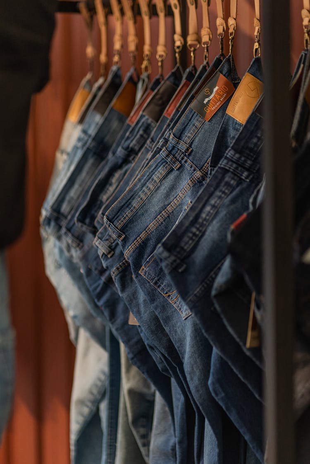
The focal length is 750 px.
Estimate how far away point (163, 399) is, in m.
1.390
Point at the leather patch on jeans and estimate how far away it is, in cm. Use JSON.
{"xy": [245, 98], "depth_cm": 121.5}
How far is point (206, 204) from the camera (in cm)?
112.5
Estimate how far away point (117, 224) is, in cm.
128.2
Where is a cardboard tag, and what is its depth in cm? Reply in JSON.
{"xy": [253, 327], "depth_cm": 102.6}
